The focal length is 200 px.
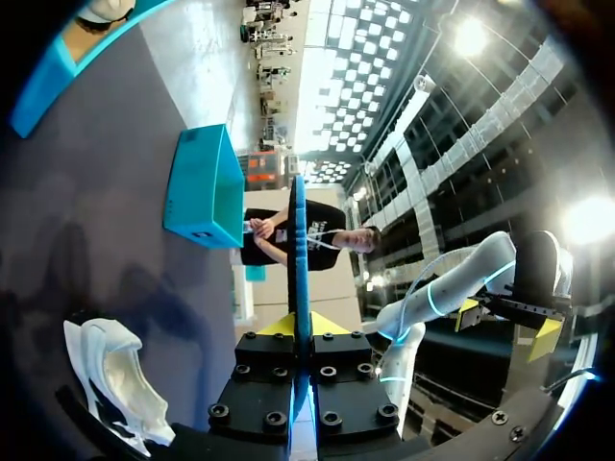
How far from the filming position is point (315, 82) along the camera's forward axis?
4.671 m

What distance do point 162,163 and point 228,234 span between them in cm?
27.4

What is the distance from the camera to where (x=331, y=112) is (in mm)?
5755

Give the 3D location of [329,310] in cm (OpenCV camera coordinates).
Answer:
(26.5, 85.4, 218.7)

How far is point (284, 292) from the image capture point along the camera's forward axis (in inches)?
87.80

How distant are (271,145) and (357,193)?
3.766 metres

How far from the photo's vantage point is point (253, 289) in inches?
86.59

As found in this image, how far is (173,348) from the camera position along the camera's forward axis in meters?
0.368

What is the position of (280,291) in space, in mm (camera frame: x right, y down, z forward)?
(-289, 634, 2228)

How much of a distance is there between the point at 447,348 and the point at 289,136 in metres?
7.785

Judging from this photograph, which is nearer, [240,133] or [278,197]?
[278,197]

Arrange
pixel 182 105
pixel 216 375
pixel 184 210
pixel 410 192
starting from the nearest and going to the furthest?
pixel 184 210 → pixel 216 375 → pixel 182 105 → pixel 410 192

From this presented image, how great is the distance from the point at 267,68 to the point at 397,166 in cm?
483.9

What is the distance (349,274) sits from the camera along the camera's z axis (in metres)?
2.396

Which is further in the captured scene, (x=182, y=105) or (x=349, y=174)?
(x=349, y=174)

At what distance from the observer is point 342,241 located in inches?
48.42

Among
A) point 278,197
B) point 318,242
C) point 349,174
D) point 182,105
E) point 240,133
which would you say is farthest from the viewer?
point 349,174

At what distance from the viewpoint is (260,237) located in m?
1.162

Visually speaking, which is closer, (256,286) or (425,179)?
(256,286)

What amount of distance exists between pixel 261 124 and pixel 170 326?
22.885 ft

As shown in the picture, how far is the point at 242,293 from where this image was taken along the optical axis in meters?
1.666

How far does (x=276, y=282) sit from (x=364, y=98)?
6085 millimetres

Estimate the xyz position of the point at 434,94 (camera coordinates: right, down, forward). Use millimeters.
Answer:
(3228, -3524, 3386)
